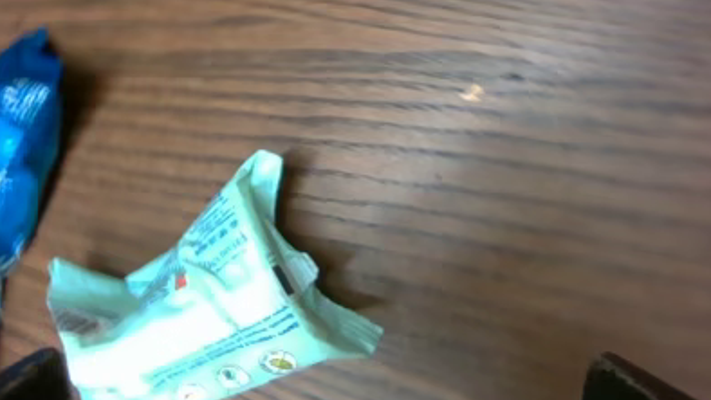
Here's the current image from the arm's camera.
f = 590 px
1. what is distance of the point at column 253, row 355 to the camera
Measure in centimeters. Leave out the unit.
19.4
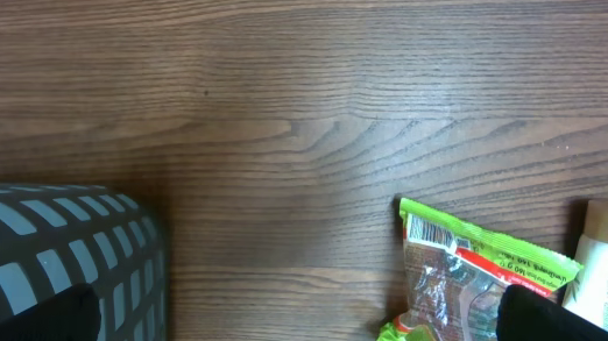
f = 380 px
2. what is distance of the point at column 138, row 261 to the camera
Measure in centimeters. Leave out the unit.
23.1
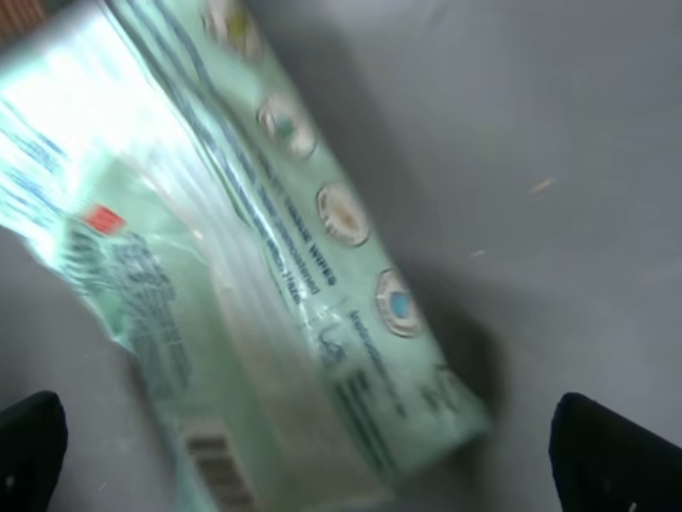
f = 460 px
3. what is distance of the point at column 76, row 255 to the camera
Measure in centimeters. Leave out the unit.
8.6
